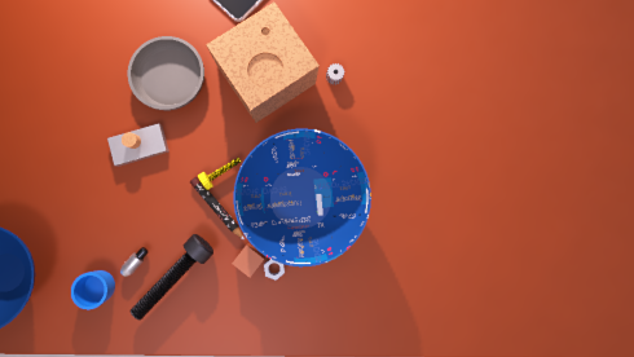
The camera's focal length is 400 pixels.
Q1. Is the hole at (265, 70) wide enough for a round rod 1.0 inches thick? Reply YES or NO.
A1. YES.

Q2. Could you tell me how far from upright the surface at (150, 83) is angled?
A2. Around 89°.

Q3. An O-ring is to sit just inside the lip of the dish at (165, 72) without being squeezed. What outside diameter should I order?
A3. Around 3.8 inches.

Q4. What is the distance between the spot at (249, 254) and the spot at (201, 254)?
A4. Around 2.4 inches.

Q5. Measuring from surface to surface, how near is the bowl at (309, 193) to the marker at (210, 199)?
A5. Around 1.3 inches.

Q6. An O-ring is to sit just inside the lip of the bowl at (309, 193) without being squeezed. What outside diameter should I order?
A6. Around 6.4 inches.

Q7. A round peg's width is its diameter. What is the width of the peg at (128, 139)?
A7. Around 0.8 inches.

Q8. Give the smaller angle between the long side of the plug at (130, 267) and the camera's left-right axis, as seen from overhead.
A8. Around 50°.

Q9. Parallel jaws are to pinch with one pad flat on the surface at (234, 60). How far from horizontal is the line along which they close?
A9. Around 90°.

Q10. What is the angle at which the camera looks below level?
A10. Around 85°.

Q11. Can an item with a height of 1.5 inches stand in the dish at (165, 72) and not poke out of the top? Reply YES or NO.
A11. NO.

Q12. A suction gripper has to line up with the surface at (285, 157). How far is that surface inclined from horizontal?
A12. Around 50°.

